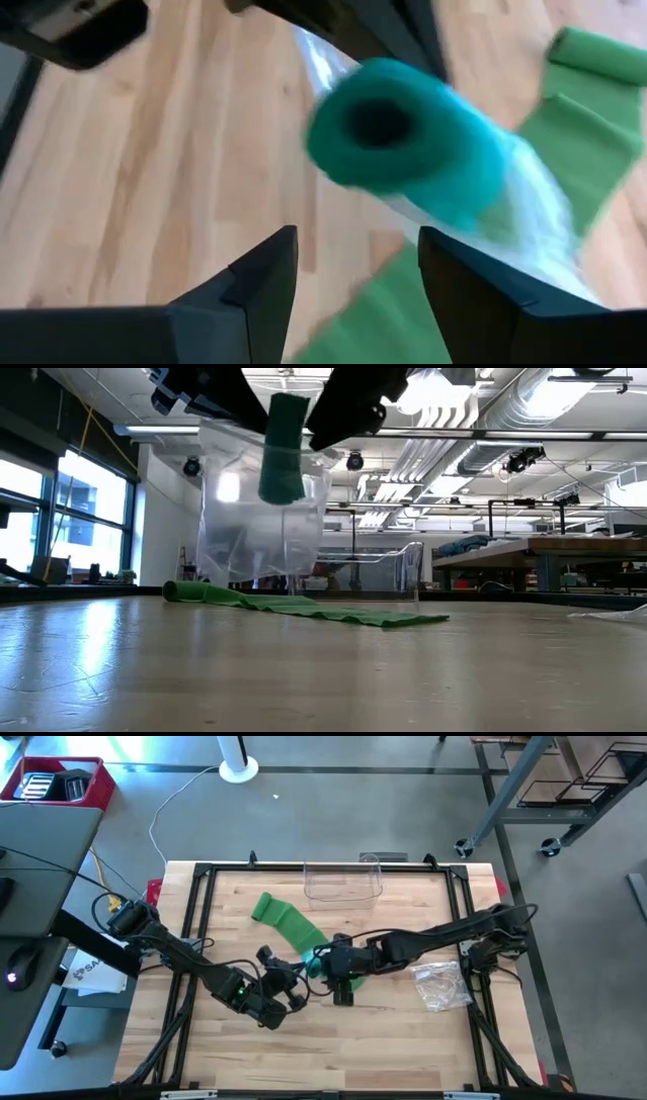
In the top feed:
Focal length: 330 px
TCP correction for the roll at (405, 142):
1.1 centimetres right; 3.3 centimetres up
